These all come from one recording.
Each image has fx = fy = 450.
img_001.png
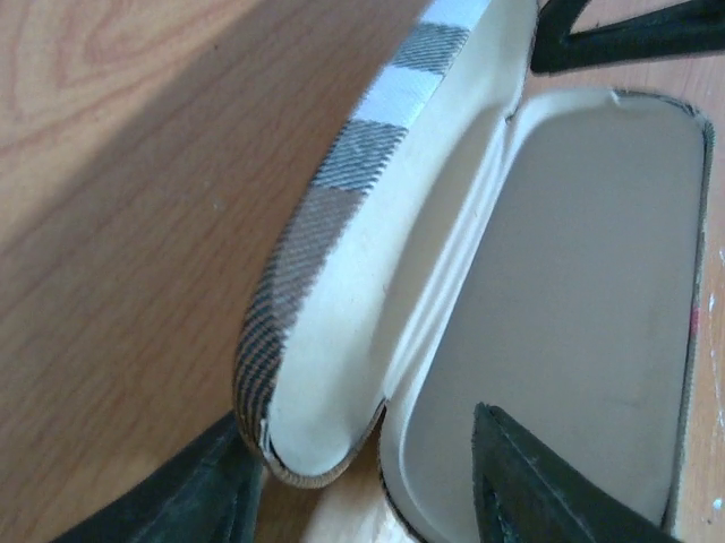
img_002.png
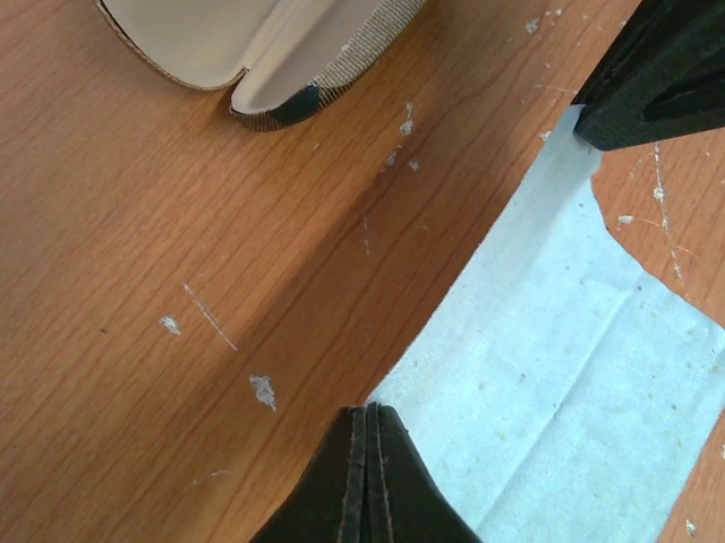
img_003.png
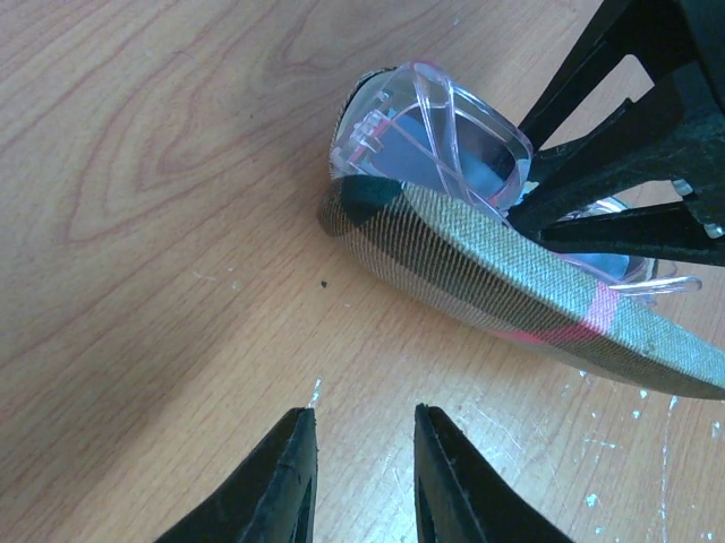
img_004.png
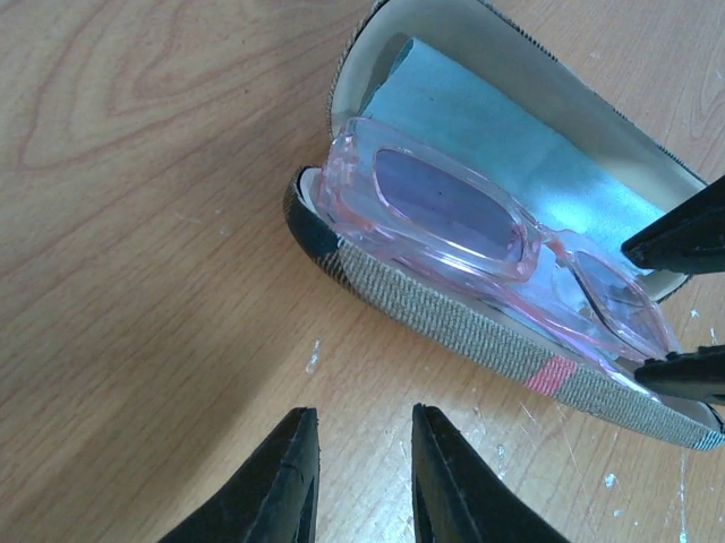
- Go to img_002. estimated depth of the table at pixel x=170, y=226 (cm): 15.7
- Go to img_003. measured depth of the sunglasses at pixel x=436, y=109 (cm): 13.2
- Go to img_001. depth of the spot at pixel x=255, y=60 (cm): 12.3
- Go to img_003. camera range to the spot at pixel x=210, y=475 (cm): 12.8
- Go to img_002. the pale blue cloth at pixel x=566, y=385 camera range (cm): 15.7
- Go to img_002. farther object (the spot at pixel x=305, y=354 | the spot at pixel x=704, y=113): spot at pixel x=305, y=354
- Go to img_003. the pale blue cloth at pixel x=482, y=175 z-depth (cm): 14.1
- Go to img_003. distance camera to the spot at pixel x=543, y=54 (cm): 24.8
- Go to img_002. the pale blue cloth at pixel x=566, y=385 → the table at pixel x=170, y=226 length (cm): 15.2
